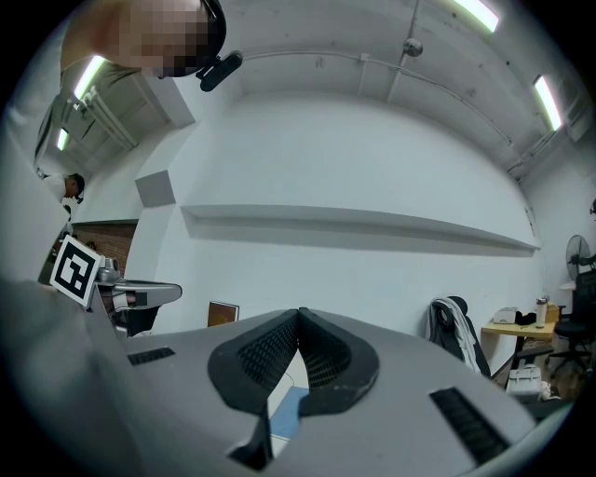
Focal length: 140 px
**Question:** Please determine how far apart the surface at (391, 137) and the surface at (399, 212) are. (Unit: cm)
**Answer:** About 68.8 cm, straight-line.

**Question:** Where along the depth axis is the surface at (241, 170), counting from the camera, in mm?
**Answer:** I'd say 720 mm.

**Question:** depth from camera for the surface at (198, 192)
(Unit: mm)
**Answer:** The surface at (198, 192) sits about 692 mm away.

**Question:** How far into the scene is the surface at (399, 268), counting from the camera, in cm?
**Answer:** About 67.3 cm.

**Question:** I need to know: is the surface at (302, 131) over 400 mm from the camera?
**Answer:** Yes

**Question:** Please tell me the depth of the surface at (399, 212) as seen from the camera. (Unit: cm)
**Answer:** 60.5 cm from the camera.

